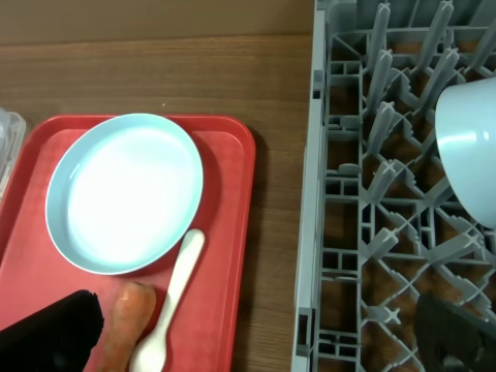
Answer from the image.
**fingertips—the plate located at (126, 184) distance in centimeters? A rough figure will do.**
32

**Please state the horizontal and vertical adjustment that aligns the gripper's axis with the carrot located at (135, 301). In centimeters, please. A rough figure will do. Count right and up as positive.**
(-11, -15)

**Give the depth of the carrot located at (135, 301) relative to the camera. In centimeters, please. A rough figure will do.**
30

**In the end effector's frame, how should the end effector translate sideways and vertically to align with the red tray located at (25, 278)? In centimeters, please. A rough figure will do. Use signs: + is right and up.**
(-26, -18)

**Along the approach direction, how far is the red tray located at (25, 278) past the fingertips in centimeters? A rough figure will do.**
22

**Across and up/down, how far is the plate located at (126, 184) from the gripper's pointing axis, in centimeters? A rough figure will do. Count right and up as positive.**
(-15, -9)

